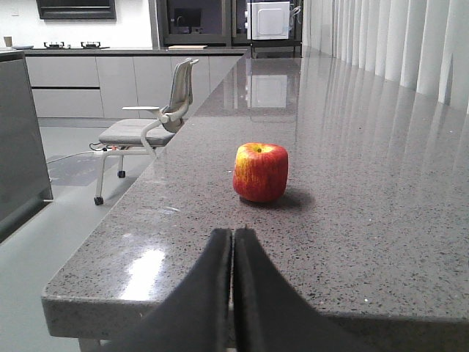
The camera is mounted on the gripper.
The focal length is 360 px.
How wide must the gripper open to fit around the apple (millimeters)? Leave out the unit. 66
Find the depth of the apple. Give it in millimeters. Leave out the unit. 421
